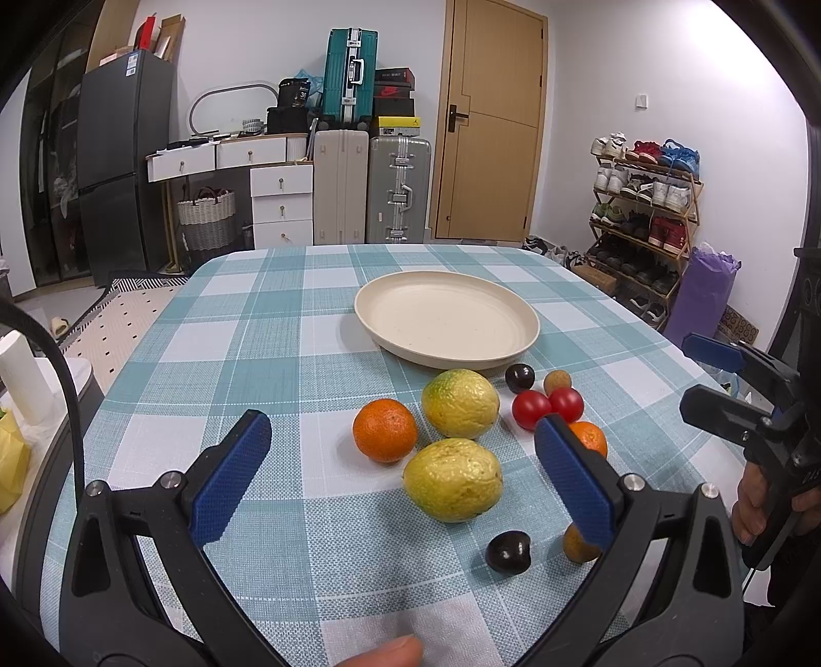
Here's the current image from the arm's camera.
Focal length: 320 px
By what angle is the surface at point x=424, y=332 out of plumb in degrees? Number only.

89

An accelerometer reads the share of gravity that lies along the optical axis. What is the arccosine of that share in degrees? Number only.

58

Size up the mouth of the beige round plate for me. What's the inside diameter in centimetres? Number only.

19

